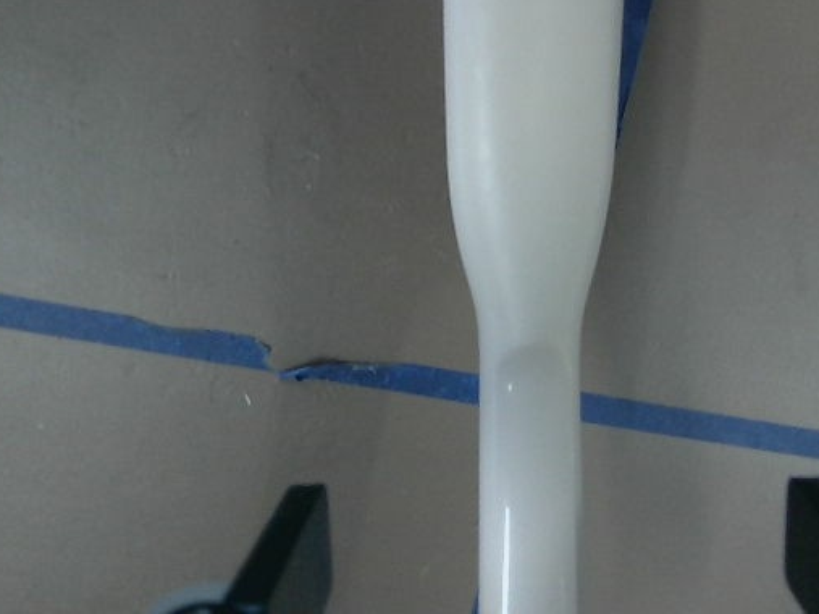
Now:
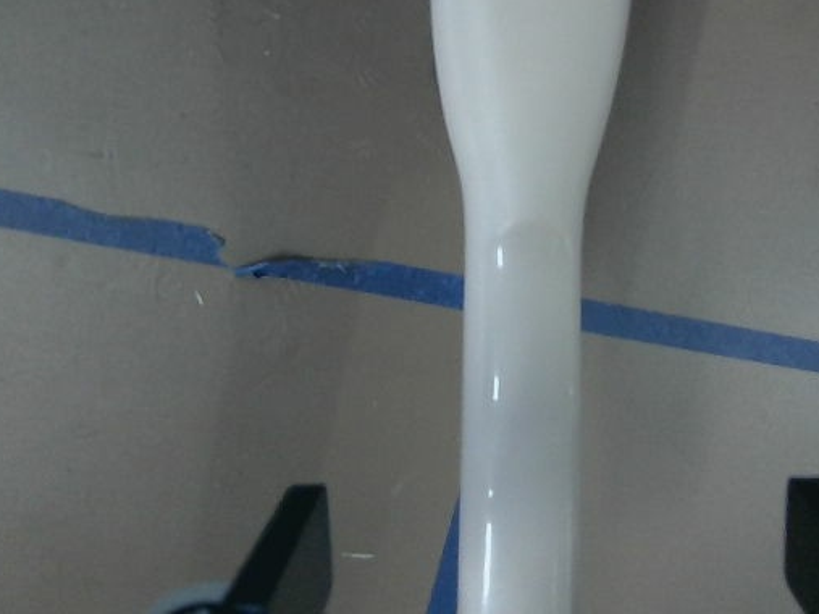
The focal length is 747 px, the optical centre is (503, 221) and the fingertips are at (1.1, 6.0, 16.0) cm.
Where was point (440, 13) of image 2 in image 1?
[453, 153]
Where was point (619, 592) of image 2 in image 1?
out of view
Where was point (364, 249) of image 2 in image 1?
[393, 353]
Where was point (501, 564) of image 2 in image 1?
out of view
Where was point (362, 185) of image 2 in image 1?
[391, 297]
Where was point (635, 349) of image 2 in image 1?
[640, 439]
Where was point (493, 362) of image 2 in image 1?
[503, 454]
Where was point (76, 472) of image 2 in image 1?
[136, 556]
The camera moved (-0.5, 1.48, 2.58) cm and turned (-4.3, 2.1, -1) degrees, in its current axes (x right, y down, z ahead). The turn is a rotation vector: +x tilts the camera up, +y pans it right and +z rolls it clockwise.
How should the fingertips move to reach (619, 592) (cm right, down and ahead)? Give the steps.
Same point in image 1: out of view, so can't triangulate
Estimated depth: about 24.4 cm
Right of the camera = (x - centre x) * depth / focal length = (619 - 503) * 24.4 / 747 = 3.8 cm
Down from the camera = (y - centre y) * depth / focal length = (592 - 221) * 24.4 / 747 = 12.1 cm
Offset = (right, down, depth) - fingertips = (3.8, 12.1, 24.4) - (1.1, 6.0, 16.0) = (2.7, 6.1, 8.4) cm
Between the fingers? no
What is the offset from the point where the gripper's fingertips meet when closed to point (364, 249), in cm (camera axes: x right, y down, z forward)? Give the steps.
Same point in image 1: (393, 353)
Lens distortion: small
With the camera's turn undone = (393, 353) rotated by (4.3, -2.1, 1) degrees = (364, 294)
Disparity in y = 294 - 249 = 45 px
Pixels from centre = 294 - 221 = 73 px
Depth = (focal length * move down - pixels from centre * move ahead) / disparity = (747 * 1.48 - 73 * 2.58) / 45 = (1105.56 - 188.34) / 45 = 917.22 / 45 = 20.4 cm
Right of the camera = (x - centre x) * depth / focal length = (364 - 503) * 20.4 / 747 = -3.8 cm
Down from the camera = (y - centre y) * depth / focal length = (249 - 221) * 20.4 / 747 = 0.8 cm
Offset = (right, down, depth) - fingertips = (-3.8, 0.8, 20.4) - (1.1, 6.0, 16.0) = (-4.9, -5.2, 4.4) cm
Between the fingers? no
